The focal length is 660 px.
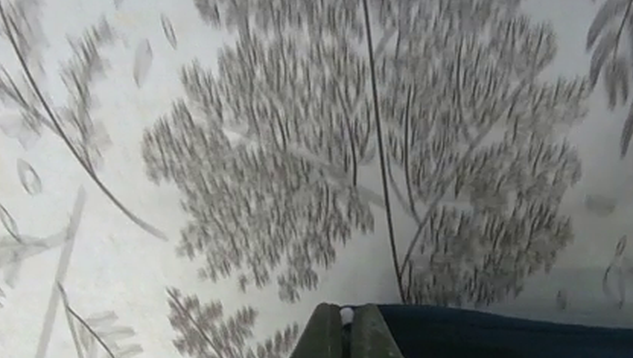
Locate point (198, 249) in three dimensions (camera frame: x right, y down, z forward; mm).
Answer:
(-29, 17, 163)

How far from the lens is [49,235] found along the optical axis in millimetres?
163

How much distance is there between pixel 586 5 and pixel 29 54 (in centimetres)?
13.3

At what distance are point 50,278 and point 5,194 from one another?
0.023 m

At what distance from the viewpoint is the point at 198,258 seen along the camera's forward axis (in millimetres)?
163

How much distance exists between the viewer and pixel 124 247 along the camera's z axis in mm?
163

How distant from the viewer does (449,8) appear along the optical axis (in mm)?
159

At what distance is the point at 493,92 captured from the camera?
0.525ft

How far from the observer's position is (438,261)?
0.162m

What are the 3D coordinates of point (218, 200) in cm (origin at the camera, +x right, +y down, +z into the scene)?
(-2.4, 0.6, 16.2)

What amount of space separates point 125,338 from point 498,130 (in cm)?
10.6

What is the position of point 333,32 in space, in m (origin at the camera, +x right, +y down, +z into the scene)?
(0.004, -0.034, 0.160)

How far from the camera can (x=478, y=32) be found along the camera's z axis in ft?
0.523

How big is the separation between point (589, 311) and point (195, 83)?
0.371 ft

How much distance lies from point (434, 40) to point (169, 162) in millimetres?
70

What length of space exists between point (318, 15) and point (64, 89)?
63mm

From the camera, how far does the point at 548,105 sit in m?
0.160

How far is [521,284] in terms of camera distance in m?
0.162
